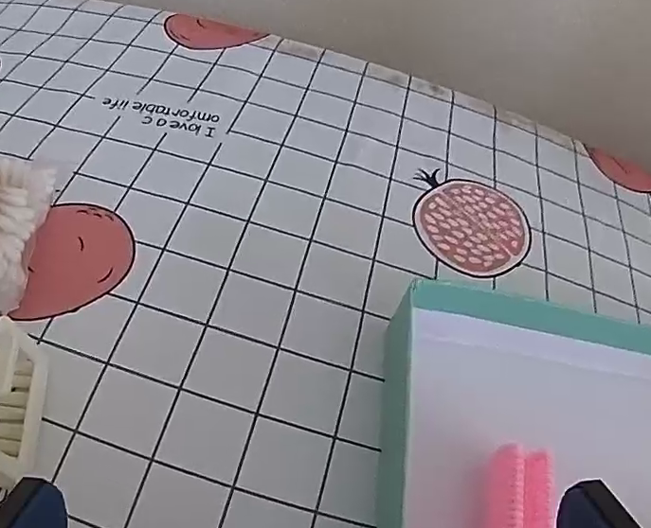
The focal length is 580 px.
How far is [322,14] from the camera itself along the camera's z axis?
411 millimetres

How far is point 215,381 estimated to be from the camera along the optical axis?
0.208 metres

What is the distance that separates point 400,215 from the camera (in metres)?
0.284

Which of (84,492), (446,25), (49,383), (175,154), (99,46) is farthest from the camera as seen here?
(446,25)

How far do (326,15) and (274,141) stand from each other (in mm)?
167

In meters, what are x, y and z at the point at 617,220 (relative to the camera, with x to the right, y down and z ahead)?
(0.179, -0.030, 0.326)

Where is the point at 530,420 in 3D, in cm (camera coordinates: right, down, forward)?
(8.4, 6.2, 22.0)

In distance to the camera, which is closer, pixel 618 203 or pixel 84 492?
pixel 84 492

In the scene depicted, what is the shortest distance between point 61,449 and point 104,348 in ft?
0.142

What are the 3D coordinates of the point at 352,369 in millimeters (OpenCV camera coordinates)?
(10, 41, 223)

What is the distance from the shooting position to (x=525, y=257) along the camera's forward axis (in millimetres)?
286

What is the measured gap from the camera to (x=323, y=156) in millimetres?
302

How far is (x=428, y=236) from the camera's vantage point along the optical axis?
28.0 cm

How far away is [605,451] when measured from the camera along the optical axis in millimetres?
217

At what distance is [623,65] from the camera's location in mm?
378

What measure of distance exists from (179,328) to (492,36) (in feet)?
1.037

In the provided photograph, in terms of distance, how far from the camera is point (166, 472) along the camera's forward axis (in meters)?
0.182

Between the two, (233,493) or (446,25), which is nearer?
(233,493)

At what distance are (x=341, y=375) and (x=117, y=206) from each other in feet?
0.413

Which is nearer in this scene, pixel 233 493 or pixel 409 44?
pixel 233 493

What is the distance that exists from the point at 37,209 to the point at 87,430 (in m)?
0.094

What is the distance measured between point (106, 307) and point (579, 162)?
300 mm

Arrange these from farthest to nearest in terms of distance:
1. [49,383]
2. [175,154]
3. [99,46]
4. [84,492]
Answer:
[99,46] → [175,154] → [49,383] → [84,492]
